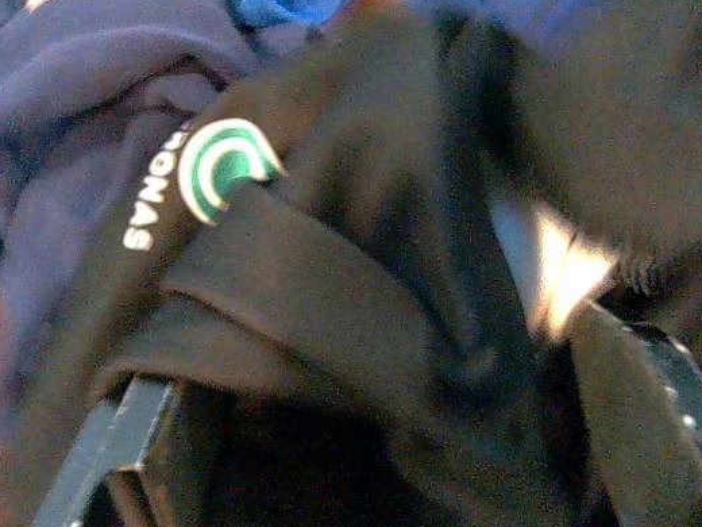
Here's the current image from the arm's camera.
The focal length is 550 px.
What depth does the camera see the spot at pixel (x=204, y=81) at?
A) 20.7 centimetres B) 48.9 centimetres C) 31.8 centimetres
A

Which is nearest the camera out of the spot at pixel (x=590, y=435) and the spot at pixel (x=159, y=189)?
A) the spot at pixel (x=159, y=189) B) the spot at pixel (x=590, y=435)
B

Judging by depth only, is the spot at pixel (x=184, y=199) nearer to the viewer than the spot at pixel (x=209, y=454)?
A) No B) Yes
A

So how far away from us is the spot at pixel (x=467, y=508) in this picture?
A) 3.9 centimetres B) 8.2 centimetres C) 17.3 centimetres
B

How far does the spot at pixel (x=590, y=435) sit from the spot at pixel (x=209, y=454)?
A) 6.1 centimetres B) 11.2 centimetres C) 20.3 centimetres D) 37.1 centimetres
A

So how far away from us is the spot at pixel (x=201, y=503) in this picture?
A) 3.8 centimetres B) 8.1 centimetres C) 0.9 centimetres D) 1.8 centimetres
B

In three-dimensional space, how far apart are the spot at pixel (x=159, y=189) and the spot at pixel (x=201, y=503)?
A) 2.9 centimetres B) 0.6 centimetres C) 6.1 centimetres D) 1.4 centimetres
C

